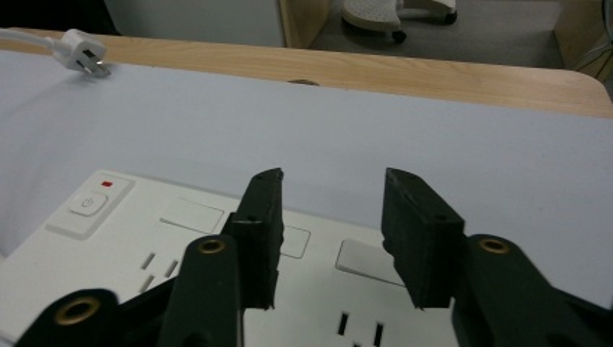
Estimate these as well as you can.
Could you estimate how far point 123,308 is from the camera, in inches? around 2.5 inches
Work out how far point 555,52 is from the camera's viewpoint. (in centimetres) around 140.8 centimetres
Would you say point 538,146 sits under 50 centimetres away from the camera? yes
